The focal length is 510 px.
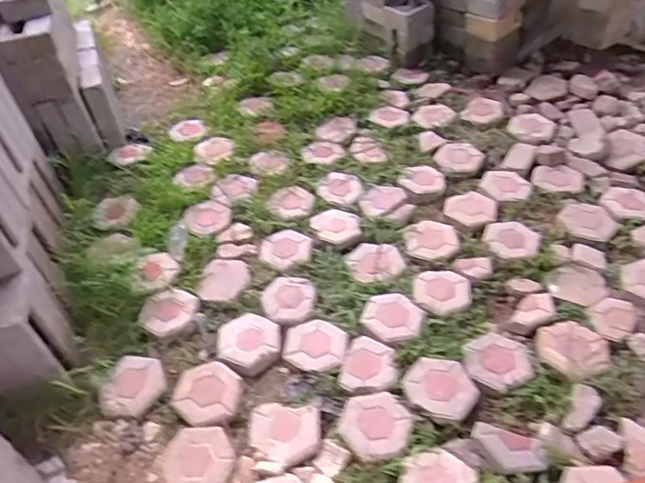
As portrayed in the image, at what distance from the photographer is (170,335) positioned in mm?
1775

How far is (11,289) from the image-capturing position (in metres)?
1.46

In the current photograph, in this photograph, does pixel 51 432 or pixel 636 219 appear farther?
pixel 636 219

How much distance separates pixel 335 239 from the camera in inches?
80.13

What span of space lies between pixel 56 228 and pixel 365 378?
1.25 metres

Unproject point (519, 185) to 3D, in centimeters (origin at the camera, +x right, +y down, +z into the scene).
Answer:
(86.7, -24.6, 226.0)

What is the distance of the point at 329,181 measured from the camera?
220.8 cm

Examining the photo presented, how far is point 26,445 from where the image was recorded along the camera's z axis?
1.53m

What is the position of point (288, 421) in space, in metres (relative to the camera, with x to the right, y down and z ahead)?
(-0.099, 0.526, 1.495)

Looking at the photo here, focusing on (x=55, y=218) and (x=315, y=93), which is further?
(x=315, y=93)

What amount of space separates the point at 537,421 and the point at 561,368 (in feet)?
0.64

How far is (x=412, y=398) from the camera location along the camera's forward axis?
154.2 centimetres

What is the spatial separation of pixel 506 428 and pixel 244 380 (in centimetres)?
80.9

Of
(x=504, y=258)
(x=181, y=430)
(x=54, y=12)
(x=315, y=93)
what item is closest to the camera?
(x=181, y=430)

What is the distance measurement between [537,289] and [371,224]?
0.66 m

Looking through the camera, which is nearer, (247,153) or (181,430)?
(181,430)

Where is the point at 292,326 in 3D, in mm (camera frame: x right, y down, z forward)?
(-104, 296, 1779)

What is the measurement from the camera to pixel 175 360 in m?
1.70

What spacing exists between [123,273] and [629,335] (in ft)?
5.70

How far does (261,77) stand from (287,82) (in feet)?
0.47

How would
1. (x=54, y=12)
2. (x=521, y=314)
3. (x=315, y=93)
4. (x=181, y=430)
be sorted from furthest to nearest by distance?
1. (x=315, y=93)
2. (x=54, y=12)
3. (x=521, y=314)
4. (x=181, y=430)

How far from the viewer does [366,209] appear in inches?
86.01

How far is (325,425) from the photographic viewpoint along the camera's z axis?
4.940 feet
